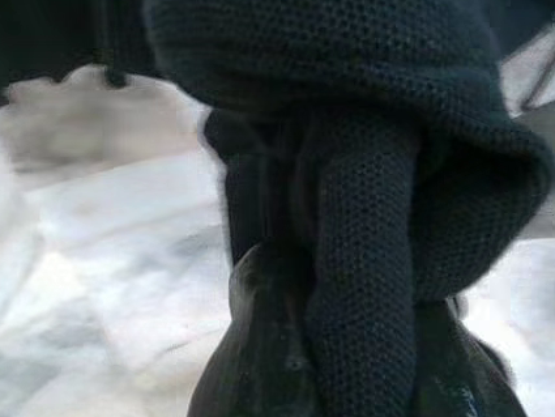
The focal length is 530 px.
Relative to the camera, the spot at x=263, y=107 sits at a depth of 6.7 centimeters.
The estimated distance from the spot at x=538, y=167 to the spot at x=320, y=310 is 3.1 centimeters.
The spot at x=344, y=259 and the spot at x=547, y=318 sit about 102.8 centimeters from each other.
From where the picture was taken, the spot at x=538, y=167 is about 6.3 centimeters away.
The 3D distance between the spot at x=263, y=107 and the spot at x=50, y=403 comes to 87.2 centimeters.
